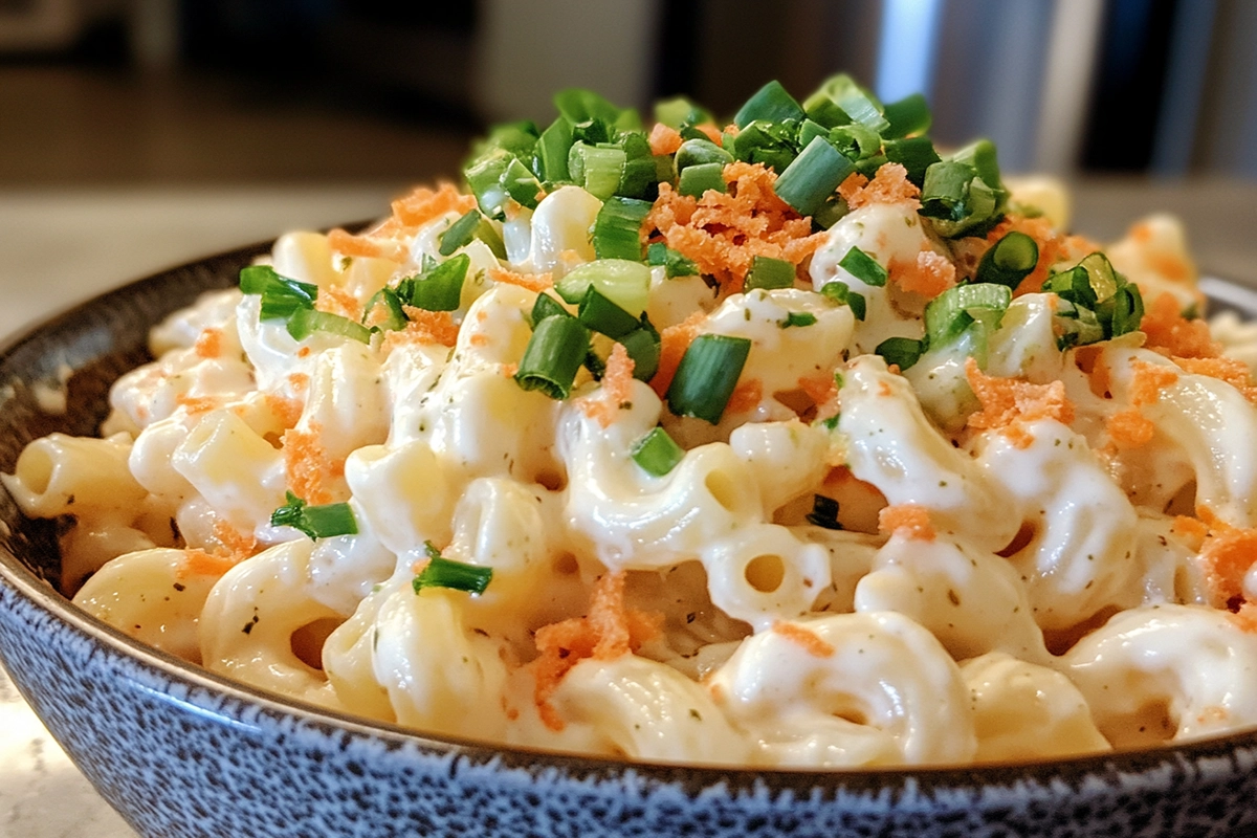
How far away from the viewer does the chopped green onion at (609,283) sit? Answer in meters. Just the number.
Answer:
0.243
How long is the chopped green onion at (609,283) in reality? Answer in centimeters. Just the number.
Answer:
1.1
